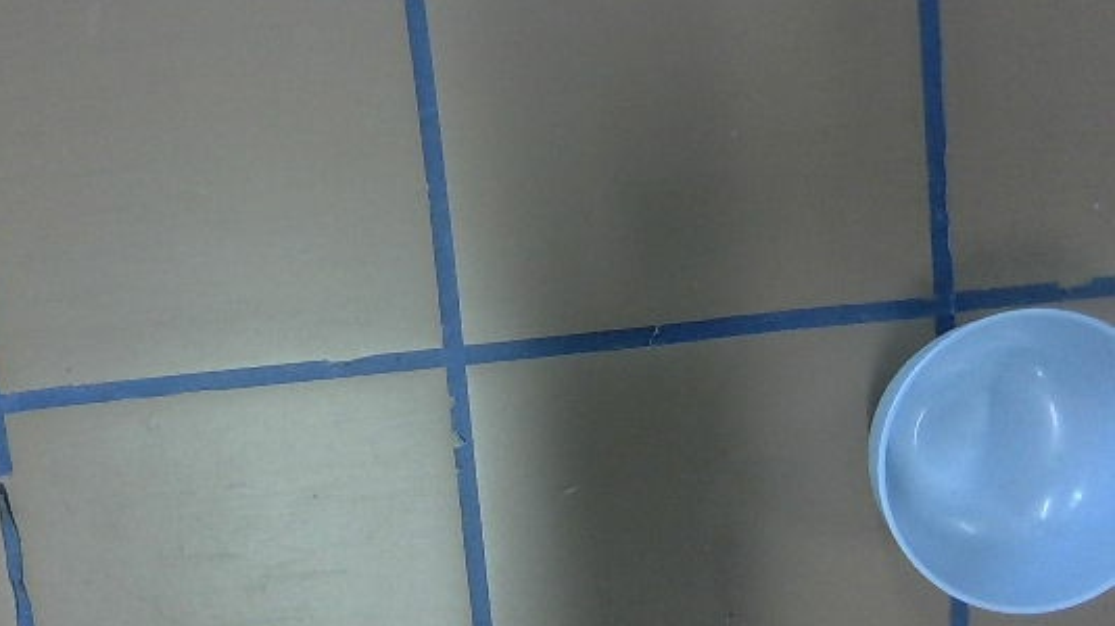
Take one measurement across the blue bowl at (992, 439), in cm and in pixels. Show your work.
Physical size ≈ 13.3 cm
Edges: (991, 318), (991, 608)
Size in the image = 608 - 318 = 290 px
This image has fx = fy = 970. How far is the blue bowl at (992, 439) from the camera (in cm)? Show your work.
Depth = focal length · physical size / size in the image = 970 · 13.3 / 290 = 44.5 cm
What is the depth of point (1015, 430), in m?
0.476
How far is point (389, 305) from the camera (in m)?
0.488
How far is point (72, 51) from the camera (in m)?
0.481
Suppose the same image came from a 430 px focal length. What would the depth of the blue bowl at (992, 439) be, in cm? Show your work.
Depth = focal length · physical size / size in the image = 430 · 13.3 / 290 = 19.7 cm
